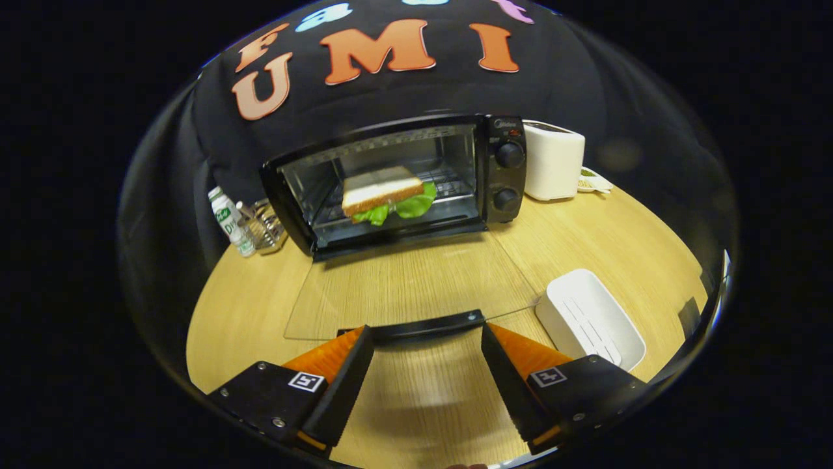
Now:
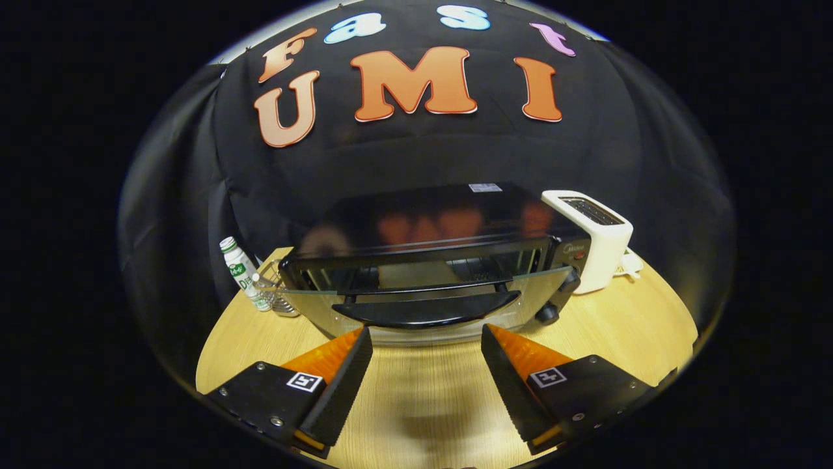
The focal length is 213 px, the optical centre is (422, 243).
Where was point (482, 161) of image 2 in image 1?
[444, 106]
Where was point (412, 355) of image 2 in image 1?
[382, 264]
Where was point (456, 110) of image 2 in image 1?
[416, 66]
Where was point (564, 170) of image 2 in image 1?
[527, 111]
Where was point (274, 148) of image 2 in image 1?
[251, 121]
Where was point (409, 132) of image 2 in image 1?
[375, 88]
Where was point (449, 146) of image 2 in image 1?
[412, 96]
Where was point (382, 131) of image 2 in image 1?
[351, 90]
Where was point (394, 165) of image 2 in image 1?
[362, 117]
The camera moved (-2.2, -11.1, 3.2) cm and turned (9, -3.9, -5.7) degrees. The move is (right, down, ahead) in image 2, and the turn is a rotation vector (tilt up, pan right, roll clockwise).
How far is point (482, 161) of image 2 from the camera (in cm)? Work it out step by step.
Match in image 1: (444, 106)
Lens distortion: too large to triangulate
Depth ≈ 54.6 cm
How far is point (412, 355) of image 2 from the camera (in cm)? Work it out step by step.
Match in image 1: (382, 264)
Lens distortion: too large to triangulate
Depth ≈ 26.4 cm
